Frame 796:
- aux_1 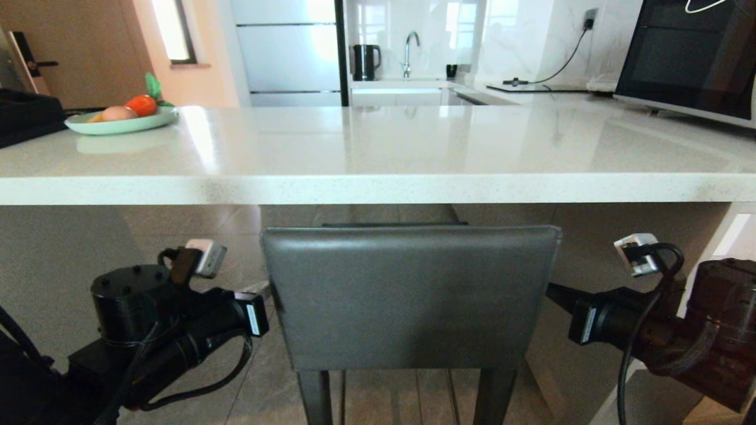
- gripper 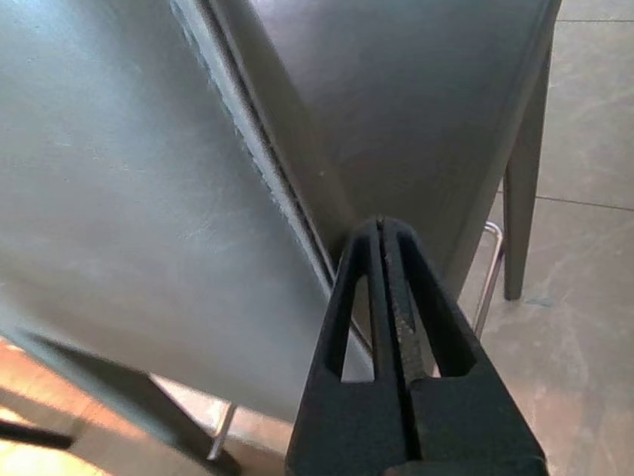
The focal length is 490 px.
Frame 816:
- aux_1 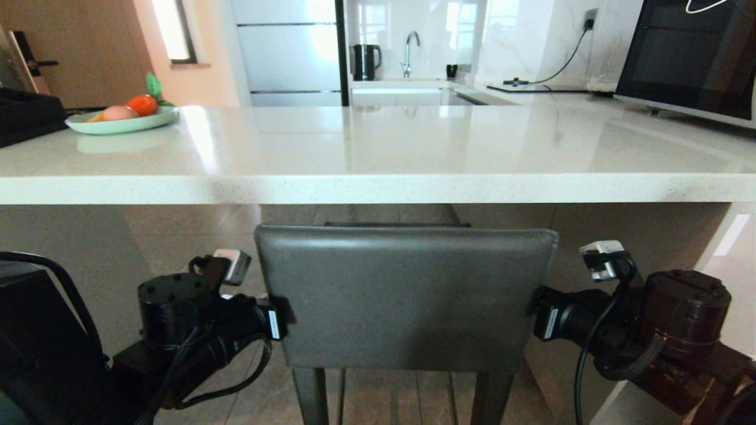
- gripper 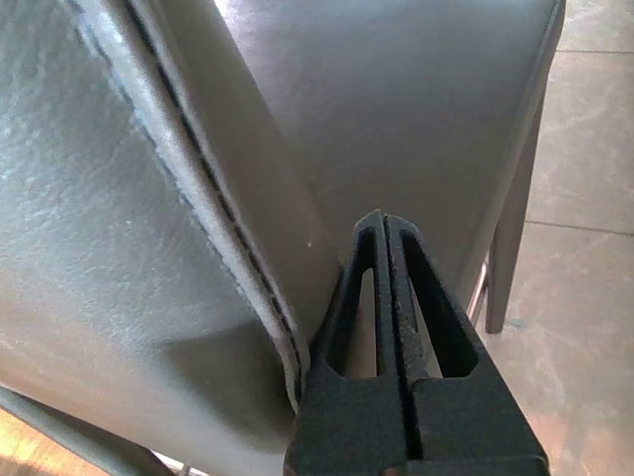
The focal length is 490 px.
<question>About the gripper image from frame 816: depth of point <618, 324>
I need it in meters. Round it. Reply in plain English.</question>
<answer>The camera is 0.74 m from point <618, 324>.</answer>
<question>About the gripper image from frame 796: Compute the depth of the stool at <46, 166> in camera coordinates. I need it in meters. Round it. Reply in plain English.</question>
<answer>Looks like 0.13 m.</answer>
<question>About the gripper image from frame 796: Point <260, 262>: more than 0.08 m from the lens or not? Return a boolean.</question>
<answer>true</answer>
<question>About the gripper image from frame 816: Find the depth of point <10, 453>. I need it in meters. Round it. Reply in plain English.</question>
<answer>That's 0.87 m.</answer>
